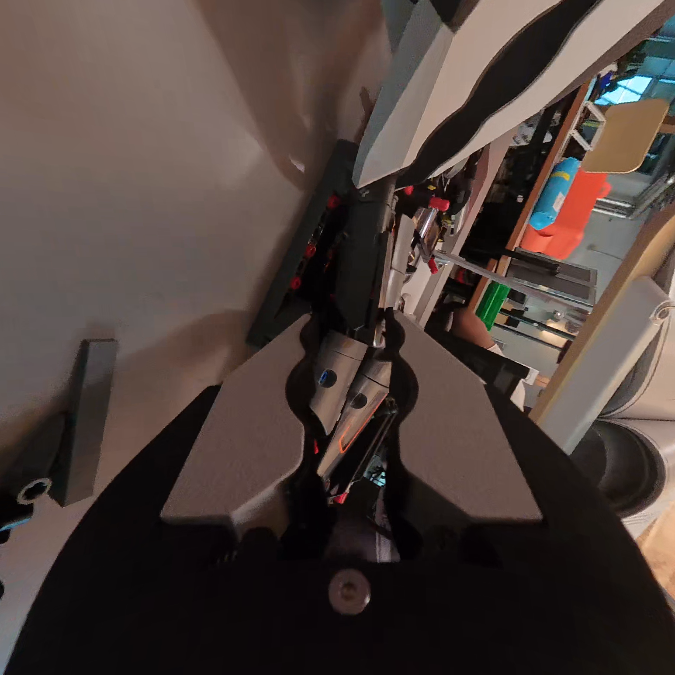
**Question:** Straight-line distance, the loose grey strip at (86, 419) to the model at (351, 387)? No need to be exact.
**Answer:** approx 101mm

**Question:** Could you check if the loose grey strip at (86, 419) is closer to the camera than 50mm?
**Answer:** No

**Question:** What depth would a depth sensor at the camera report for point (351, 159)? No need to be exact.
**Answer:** Around 158mm.

